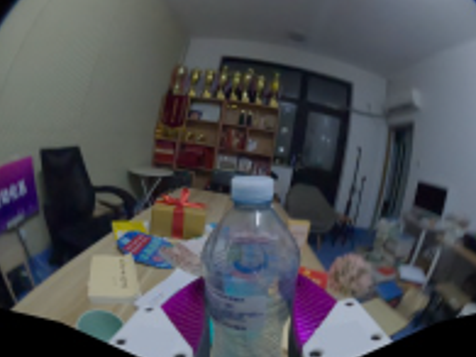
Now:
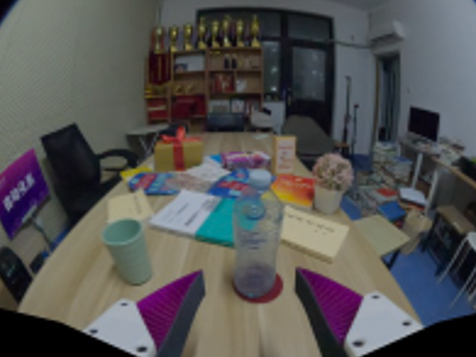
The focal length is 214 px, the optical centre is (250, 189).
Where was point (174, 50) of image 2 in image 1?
[192, 94]
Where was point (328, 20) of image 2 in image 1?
[347, 86]
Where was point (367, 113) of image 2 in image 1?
[373, 186]
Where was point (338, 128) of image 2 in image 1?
[342, 200]
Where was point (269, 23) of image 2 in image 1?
[290, 83]
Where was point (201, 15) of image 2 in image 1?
[225, 63]
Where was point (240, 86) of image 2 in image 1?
[251, 146]
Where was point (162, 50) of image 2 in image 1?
[180, 91]
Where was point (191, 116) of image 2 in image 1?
[197, 167]
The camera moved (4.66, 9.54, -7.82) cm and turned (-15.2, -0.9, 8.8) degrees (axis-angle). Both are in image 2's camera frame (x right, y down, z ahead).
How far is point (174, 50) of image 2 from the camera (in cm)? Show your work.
Match in image 1: (192, 94)
Lens distortion: too large to triangulate
Estimated depth ≈ 256.3 cm
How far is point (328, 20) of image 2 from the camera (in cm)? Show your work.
Match in image 1: (347, 86)
Lens distortion: too large to triangulate
Estimated depth ≈ 257.3 cm
